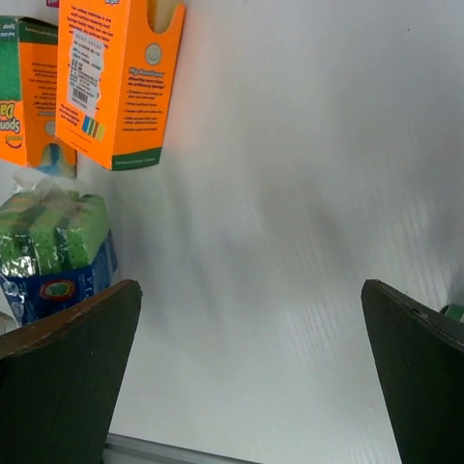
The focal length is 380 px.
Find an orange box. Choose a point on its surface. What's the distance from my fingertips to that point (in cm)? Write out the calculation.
Where the fingertips would meet: pixel (249, 286), depth ≈ 14.9 cm
Orange box: pixel (116, 65), depth ≈ 23.7 cm
Ahead = object depth − fingertip depth = 23.7 − 14.9 = 8.8 cm
Right of the fingertips ≈ -8.6 cm
Down from the fingertips ≈ -12.7 cm
Straight-line distance = √(ahead² + right² + down²) = √(8.8² + (-8.6)² + (-12.7)²) = 17.7 cm
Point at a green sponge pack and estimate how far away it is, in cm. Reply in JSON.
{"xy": [47, 241], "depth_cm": 24.9}
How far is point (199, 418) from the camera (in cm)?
33.5
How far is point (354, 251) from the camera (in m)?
0.224
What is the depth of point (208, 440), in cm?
33.5
